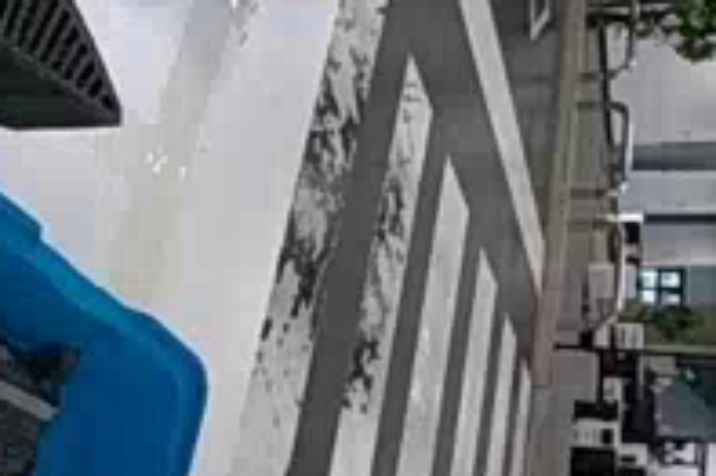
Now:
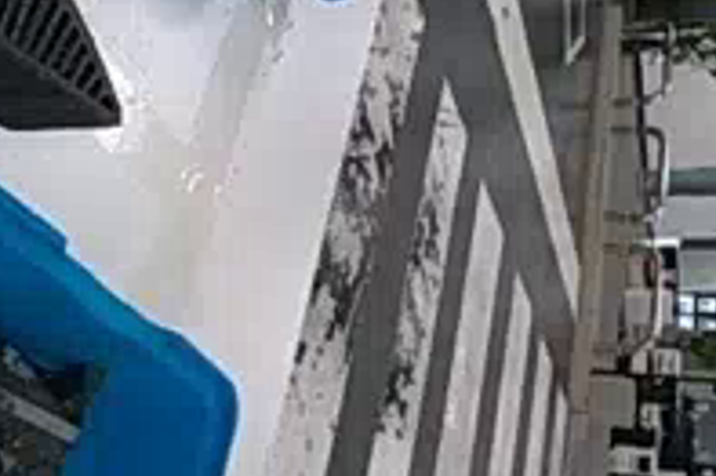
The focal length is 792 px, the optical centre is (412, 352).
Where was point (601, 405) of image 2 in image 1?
[564, 379]
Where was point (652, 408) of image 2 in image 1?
[614, 382]
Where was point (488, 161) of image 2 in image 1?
[454, 136]
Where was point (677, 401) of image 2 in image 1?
[640, 375]
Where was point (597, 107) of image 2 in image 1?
[563, 81]
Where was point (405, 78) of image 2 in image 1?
[370, 52]
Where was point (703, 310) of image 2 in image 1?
[665, 284]
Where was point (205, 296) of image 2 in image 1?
[173, 276]
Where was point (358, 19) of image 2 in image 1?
out of view
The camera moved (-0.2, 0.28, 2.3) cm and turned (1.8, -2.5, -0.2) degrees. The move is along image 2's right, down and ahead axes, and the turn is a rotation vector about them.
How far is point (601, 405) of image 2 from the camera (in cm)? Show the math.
Match in image 1: (564, 379)
Lens distortion: small
With the camera's turn undone = (564, 379) rotated by (-1.8, 2.5, 0.2) degrees = (600, 405)
Shift in x = 600 - 601 = -1 px, too small to triangulate
Depth by eye ~ 712.9 cm
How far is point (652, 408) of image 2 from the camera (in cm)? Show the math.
Match in image 1: (614, 382)
Lens distortion: small
With the camera's turn undone = (614, 382) rotated by (-1.8, 2.5, 0.2) degrees = (651, 408)
Shift in x = 651 - 652 = -1 px, too small to triangulate
Depth by eye ~ 951.9 cm
